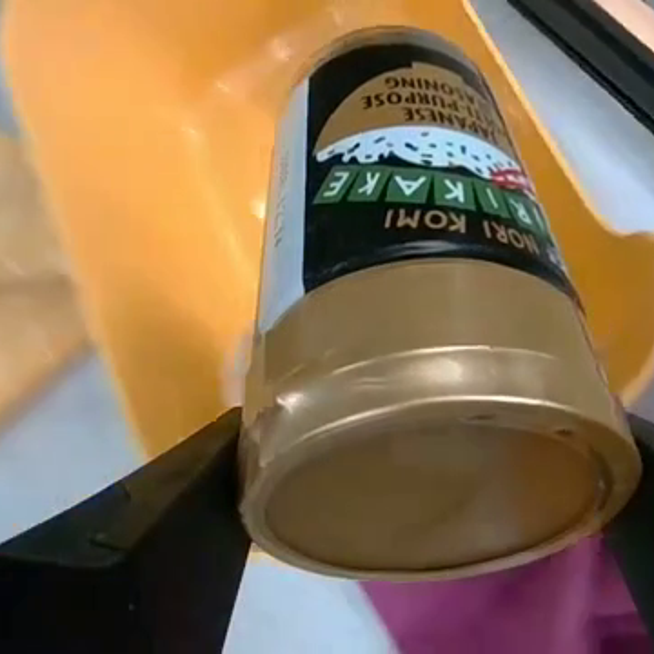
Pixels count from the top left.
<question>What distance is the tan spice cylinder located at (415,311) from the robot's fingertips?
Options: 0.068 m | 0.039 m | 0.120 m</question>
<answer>0.039 m</answer>
